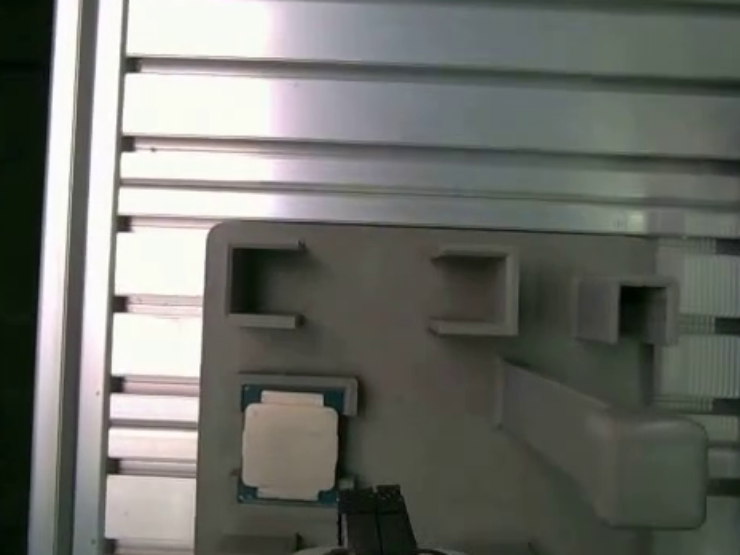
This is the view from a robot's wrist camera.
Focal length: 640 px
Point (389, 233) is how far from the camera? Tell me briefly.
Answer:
Point (389, 233) sits 30.7 cm from the camera.
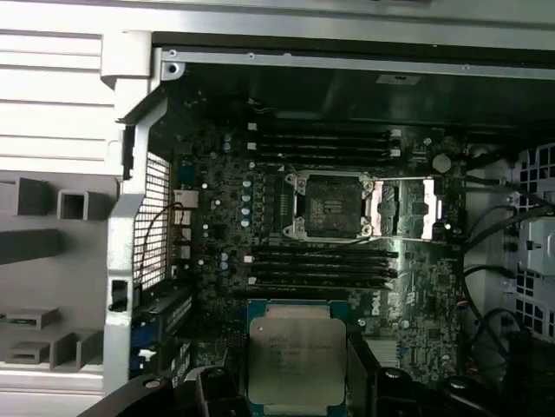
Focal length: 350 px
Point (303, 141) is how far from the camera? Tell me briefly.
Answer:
Point (303, 141) sits 36.4 cm from the camera.
